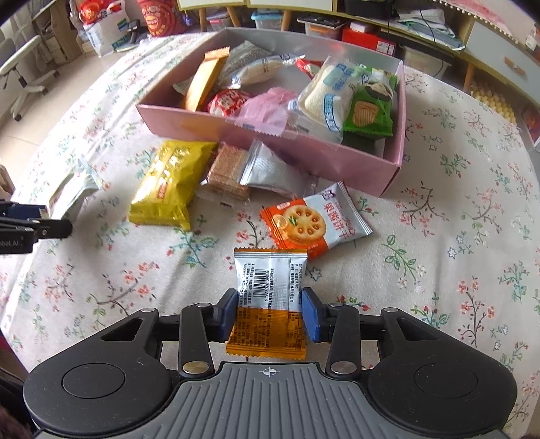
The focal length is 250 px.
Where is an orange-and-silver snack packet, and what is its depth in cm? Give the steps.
Position in the image: (270, 297)
Edge pixels: (265, 357), (272, 249)
Size in the image = √((272 - 265)² + (357 - 249)²) = 108 px
True size ≈ 6.1 cm
Distance from the camera = focal length · true size / size in the image = 250 · 6.1 / 108 = 14.1 cm
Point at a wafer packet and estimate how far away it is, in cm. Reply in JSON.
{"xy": [227, 173], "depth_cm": 19.2}
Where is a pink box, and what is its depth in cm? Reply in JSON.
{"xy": [270, 141], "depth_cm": 18.9}
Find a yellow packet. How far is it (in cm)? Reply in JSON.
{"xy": [169, 186], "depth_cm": 18.7}
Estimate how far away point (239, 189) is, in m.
0.190
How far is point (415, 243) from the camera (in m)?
0.184
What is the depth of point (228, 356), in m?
0.145
